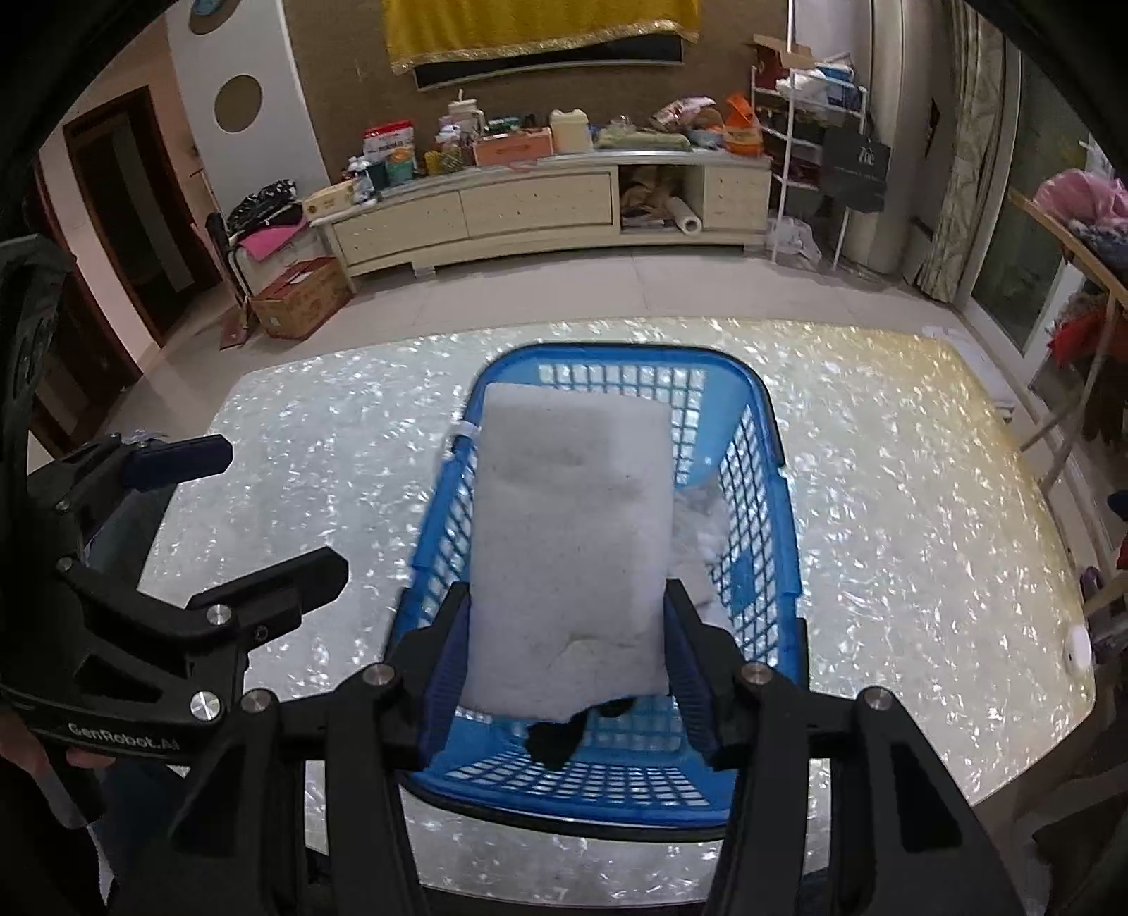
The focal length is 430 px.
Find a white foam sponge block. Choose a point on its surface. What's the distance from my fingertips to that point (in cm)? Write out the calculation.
Where the fingertips would meet: at (570, 599), depth: about 12.9 cm
White foam sponge block: at (571, 542), depth: about 11.3 cm
Forward = object depth - fingertip depth = 11.3 - 12.9 = -1.6 cm
Right of the fingertips: about 0.0 cm
Down from the fingertips: about -2.0 cm
Distance = sqrt(forward^2 + right^2 + down^2) = sqrt((-1.6)^2 + 0.0^2 + (-2.0)^2) = 2.6 cm
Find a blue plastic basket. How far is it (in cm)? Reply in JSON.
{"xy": [764, 508], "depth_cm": 20.6}
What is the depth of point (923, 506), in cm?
31.3
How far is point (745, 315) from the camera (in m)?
1.214
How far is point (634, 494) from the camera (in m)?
0.116
